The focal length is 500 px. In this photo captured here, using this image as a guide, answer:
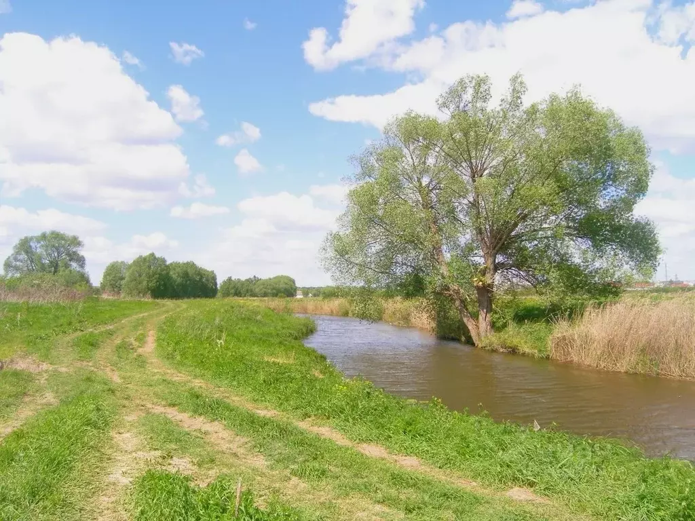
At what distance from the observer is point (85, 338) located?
60.2 ft

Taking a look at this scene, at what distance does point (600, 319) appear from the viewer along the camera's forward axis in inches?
744

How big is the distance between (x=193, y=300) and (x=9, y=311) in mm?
38180

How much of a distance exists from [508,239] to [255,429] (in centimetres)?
2074

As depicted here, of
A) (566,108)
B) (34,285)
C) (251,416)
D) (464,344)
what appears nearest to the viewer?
(251,416)

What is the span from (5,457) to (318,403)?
18.4ft

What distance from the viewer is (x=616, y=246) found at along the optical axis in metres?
25.8

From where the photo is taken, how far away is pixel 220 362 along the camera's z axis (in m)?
14.8

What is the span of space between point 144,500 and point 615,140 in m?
26.2

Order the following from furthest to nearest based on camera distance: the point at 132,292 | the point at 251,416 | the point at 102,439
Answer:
the point at 132,292 > the point at 251,416 > the point at 102,439

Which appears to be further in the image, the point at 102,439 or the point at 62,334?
the point at 62,334

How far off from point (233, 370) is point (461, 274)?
14437 mm

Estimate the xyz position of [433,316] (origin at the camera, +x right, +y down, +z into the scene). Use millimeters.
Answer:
(5244, 3420, 30547)

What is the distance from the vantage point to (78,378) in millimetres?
12234

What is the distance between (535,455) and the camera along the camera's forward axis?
24.6ft

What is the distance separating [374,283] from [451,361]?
7361 mm

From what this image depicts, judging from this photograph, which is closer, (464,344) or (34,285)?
(464,344)

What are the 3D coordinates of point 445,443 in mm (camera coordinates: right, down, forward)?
(1601, 2986, 8164)

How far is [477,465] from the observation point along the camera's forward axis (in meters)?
7.30

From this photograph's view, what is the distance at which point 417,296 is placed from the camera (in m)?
28.4

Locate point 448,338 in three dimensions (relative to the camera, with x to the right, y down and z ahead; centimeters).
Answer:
(619, 481, 3072)

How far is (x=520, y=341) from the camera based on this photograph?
24031 mm

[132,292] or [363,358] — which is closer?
[363,358]
